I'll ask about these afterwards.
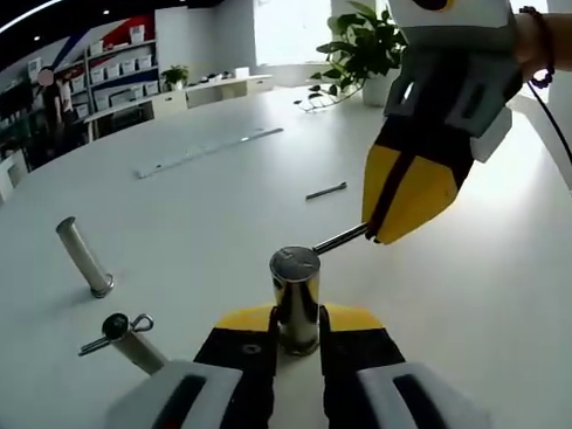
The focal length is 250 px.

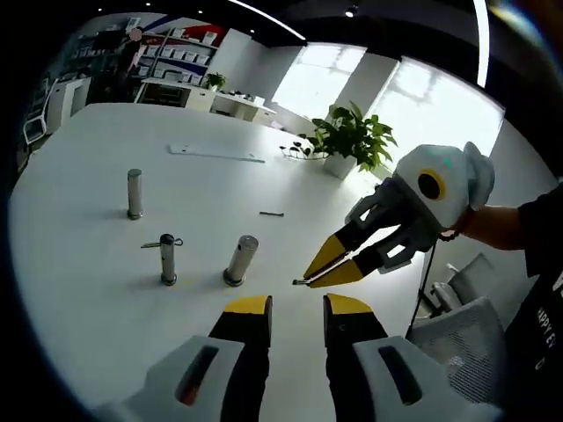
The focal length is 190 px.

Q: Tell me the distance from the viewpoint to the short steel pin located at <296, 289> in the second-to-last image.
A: 9.2 centimeters
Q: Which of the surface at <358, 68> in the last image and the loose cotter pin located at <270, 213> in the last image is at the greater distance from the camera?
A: The surface at <358, 68> in the last image
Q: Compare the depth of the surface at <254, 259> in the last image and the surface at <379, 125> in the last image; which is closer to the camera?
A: The surface at <254, 259> in the last image
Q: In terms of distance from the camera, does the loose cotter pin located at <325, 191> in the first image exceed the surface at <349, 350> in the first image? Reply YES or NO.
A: YES
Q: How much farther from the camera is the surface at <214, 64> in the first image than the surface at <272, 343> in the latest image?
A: 448.8 centimeters
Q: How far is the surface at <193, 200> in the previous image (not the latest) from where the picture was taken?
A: 27.1 centimeters
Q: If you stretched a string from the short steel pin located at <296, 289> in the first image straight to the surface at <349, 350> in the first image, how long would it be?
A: 3.1 centimeters
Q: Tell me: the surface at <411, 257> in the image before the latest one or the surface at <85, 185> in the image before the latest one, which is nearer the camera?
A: The surface at <411, 257> in the image before the latest one
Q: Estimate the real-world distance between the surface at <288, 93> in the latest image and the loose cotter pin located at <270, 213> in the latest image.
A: 417.6 centimeters
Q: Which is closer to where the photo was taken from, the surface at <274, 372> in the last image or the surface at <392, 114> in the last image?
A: The surface at <274, 372> in the last image
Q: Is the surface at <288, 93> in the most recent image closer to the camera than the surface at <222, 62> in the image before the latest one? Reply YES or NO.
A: YES
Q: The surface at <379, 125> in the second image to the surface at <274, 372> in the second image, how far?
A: 87.5 centimeters
